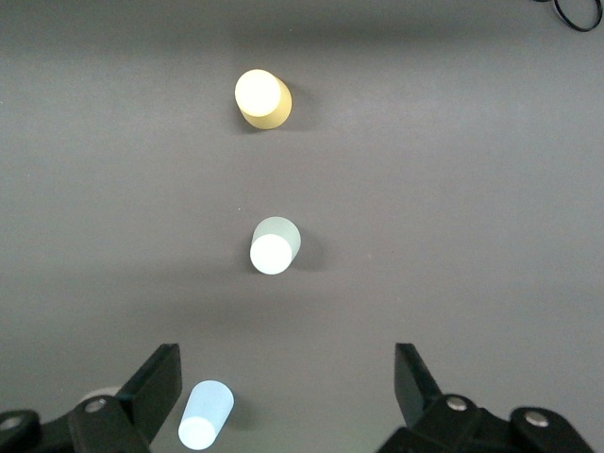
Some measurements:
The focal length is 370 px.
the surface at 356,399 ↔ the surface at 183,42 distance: 63 centimeters
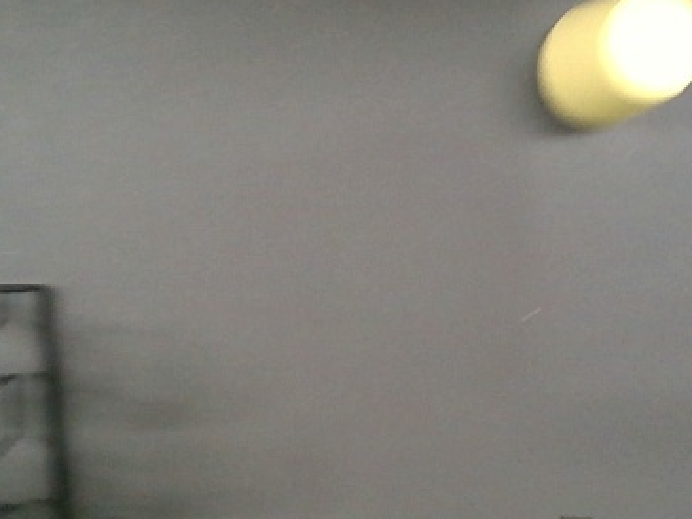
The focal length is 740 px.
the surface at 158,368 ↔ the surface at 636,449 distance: 33 centimeters
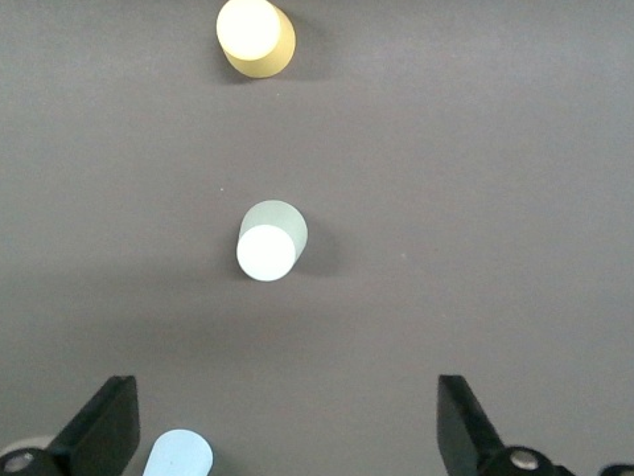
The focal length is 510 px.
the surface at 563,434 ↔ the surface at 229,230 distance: 47 centimeters
